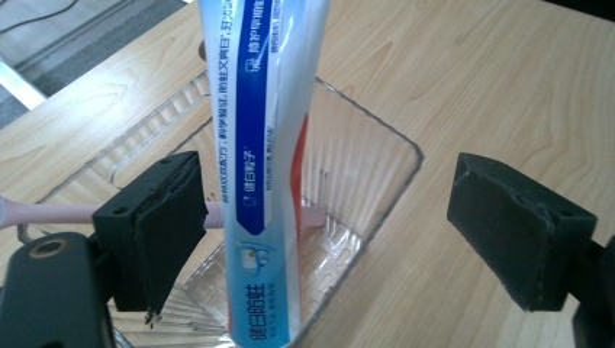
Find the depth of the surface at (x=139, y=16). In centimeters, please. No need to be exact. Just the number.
125

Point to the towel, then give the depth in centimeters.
not found

